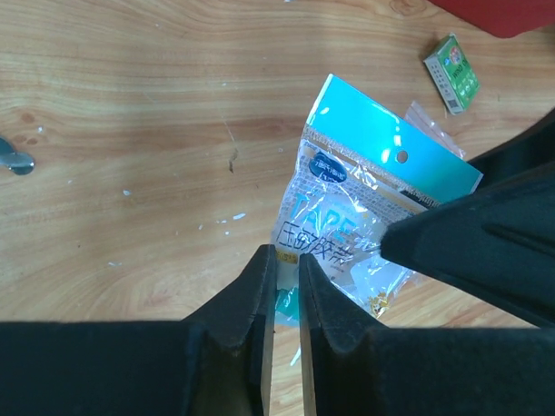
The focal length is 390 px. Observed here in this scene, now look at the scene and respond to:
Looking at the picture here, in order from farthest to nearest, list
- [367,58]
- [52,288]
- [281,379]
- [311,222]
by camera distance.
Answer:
[367,58] > [281,379] > [52,288] > [311,222]

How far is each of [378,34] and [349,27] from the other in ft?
0.10

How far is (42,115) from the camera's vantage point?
19.7 centimetres

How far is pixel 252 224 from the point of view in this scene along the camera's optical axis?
0.26 metres

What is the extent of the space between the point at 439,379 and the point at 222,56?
0.798 ft

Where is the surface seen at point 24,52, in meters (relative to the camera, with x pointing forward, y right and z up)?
(0.192, -0.123, 0.075)

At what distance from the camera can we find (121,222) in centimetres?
21.8

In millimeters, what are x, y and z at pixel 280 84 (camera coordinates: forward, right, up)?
(266, 2, 84)

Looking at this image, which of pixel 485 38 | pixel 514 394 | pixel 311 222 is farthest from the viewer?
pixel 485 38

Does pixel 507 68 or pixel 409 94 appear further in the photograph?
pixel 507 68

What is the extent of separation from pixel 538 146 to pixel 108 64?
214mm

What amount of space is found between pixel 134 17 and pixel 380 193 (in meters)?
0.17

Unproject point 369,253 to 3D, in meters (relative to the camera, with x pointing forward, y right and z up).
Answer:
(0.151, 0.036, -0.018)

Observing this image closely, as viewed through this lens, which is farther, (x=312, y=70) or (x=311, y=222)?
(x=312, y=70)

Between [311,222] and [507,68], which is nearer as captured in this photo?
[311,222]

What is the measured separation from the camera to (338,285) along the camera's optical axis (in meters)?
0.15

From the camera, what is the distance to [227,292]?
0.10 metres

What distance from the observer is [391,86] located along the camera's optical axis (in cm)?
31.9

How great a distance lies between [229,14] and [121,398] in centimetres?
25.4

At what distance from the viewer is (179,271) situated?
23.6 centimetres

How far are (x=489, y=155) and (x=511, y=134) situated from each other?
30.0cm

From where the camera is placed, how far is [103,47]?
0.21 m

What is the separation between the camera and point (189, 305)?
9.45 inches
